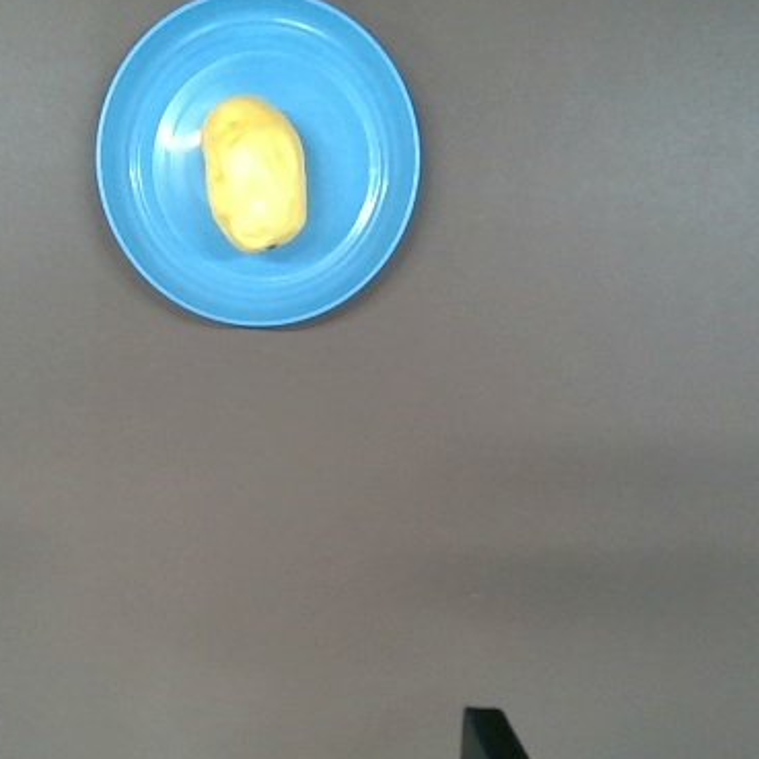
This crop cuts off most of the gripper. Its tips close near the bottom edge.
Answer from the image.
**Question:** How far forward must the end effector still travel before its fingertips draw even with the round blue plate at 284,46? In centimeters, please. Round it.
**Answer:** 36

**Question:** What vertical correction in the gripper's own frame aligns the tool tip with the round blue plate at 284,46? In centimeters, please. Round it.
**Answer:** up: 26

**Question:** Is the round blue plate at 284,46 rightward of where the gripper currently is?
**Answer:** Yes

